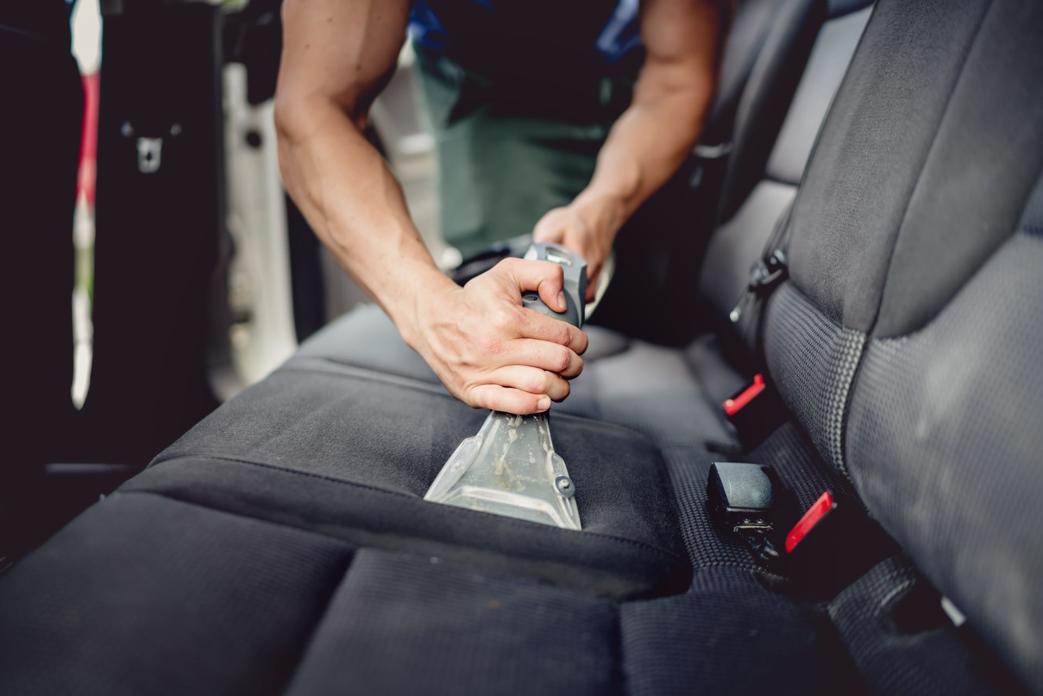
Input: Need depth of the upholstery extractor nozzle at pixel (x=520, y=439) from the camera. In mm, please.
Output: Somewhere near 545 millimeters.
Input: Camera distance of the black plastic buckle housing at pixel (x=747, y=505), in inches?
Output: The camera is 20.6 inches from the black plastic buckle housing at pixel (x=747, y=505).
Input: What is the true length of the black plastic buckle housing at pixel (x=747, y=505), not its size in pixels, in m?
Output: Around 0.084 meters, longest side.
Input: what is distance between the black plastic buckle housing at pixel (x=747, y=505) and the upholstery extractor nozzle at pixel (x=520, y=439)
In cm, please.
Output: Around 16.7 centimeters, point to point.
